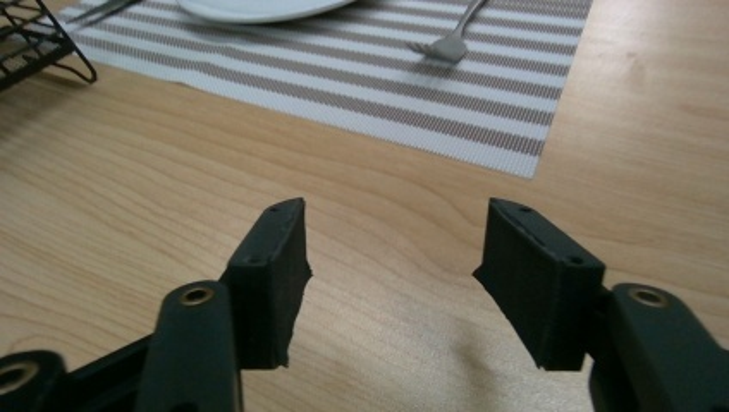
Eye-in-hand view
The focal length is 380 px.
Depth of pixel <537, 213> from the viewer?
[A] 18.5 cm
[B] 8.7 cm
B

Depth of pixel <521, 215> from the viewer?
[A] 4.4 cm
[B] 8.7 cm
B

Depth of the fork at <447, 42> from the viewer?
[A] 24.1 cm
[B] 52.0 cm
A

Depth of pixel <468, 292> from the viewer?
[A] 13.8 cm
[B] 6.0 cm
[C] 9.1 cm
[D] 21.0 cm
A

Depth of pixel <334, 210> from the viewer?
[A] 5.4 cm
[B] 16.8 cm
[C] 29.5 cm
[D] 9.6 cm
B

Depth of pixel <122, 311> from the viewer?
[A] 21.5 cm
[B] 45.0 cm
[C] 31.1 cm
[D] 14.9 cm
D

